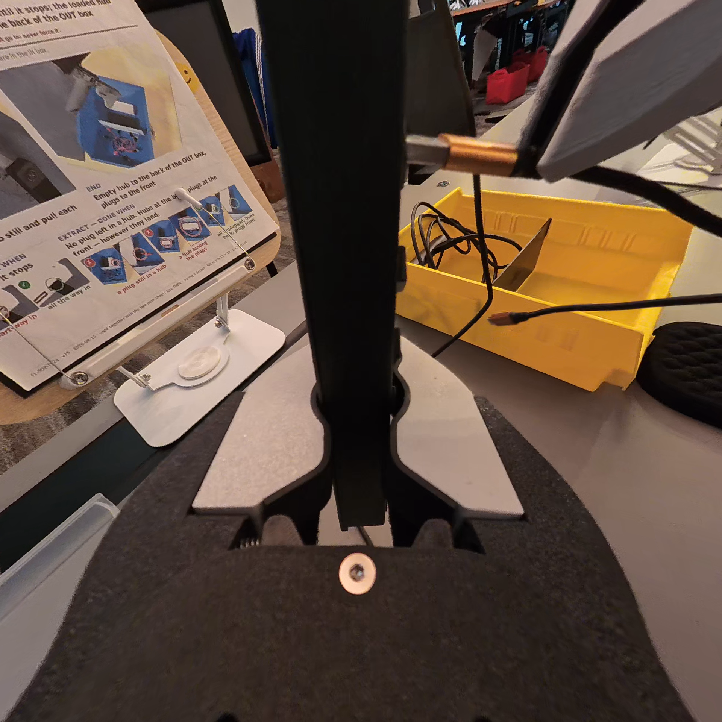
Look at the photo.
**What is the distance between the camera and the spot at pixel (22, 227) in meters? Use a full sentence.**
The spot at pixel (22, 227) is at a depth of 0.241m.

**How far does the spot at pixel (22, 227) sit from the spot at pixel (350, 534) in meters? Use a full sentence.**
The distance of the spot at pixel (350, 534) from the spot at pixel (22, 227) is about 0.371m.

**does the spot at pixel (478, 463) sit closer to the lens than the spot at pixel (235, 13) does**
Yes

